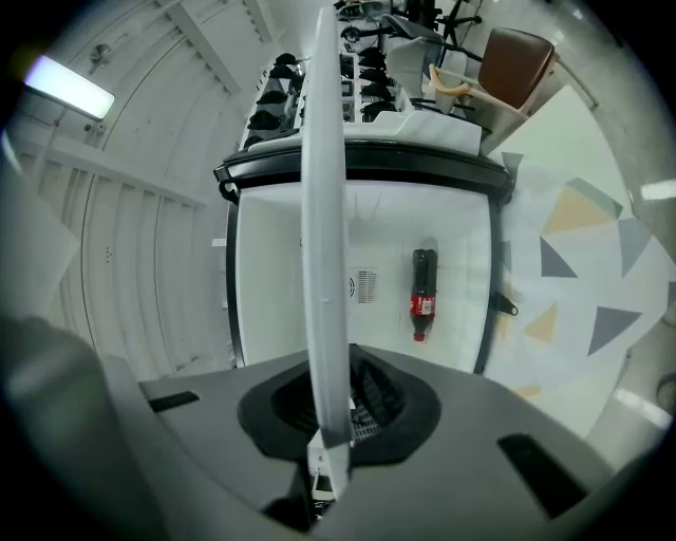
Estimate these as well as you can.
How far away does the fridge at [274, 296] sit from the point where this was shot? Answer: Depth: 335 mm.
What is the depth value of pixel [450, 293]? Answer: Maybe 308 mm.
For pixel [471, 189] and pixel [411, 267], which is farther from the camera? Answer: That would be pixel [411, 267].
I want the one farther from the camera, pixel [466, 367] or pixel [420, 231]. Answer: Pixel [420, 231] is deeper.
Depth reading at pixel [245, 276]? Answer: It's roughly 248 mm from the lens.
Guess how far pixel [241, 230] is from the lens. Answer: Estimated at 233 mm.
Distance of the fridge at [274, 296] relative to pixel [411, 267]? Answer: Straight line: 350 mm.
